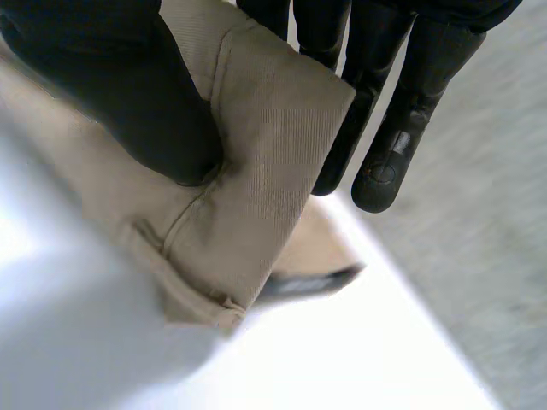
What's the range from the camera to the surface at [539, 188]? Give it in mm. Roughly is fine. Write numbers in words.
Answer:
four hundred thirty-four millimetres
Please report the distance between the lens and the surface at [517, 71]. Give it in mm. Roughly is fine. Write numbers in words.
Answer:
four hundred thirty-eight millimetres
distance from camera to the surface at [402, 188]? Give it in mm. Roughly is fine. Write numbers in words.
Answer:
five hundred sixteen millimetres
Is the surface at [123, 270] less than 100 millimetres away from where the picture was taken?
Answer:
no
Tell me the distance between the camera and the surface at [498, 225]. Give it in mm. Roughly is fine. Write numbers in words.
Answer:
four hundred fifty-nine millimetres
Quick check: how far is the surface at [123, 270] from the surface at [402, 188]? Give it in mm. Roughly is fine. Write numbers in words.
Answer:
four hundred thirty-one millimetres
